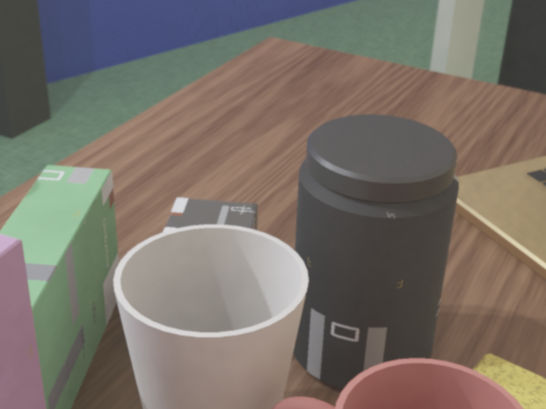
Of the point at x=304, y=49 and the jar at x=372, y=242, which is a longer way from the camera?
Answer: the point at x=304, y=49
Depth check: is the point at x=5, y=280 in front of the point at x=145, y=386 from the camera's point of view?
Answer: yes
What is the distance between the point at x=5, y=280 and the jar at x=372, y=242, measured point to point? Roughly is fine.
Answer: 20cm
